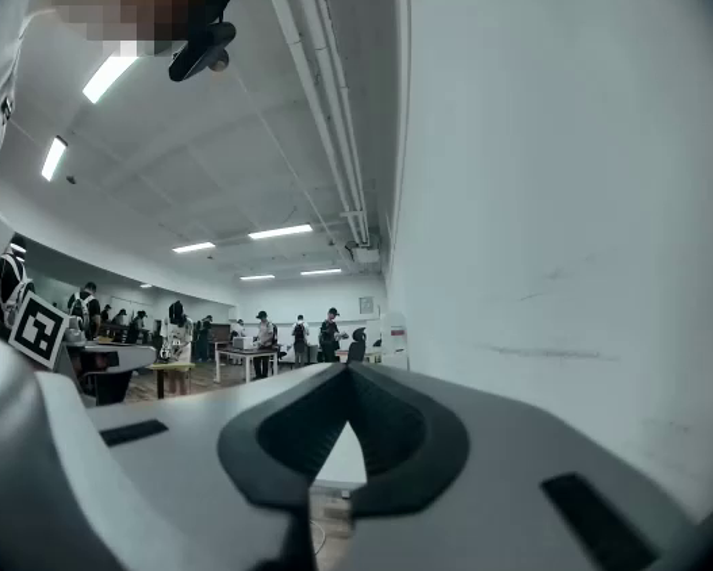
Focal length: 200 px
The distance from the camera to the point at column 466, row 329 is 0.61 m.
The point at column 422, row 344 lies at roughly 1.36 m from the camera.
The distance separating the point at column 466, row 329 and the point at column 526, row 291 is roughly 0.33 m.
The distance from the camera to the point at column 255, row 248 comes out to 5.05 m.
